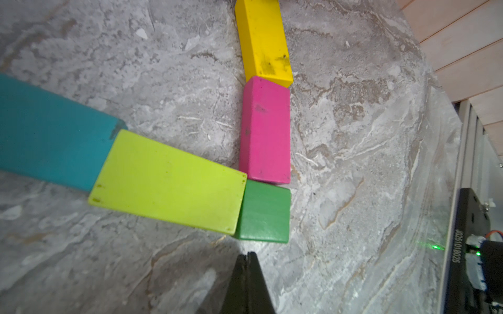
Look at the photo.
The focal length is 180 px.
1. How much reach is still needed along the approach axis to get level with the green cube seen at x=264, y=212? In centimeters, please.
Around 0.9 centimeters to go.
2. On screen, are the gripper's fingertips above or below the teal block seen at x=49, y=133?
The gripper's fingertips appear below the teal block seen at x=49, y=133 in the photo.
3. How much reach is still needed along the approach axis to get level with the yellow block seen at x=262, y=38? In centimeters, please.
Around 7.3 centimeters to go.
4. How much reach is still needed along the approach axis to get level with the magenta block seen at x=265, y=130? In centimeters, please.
Around 3.7 centimeters to go.
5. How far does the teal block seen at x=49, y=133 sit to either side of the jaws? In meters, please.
Best guess: 0.069 meters left.
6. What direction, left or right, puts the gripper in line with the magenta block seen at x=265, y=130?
Easy: right.
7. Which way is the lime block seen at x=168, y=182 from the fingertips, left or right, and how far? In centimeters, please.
It comes to 3.3 centimeters left.
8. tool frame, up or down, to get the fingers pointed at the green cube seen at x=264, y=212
It's up.
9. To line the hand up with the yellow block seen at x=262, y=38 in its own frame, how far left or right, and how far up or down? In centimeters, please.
You'd move 1.0 centimeters right and 10.3 centimeters up.
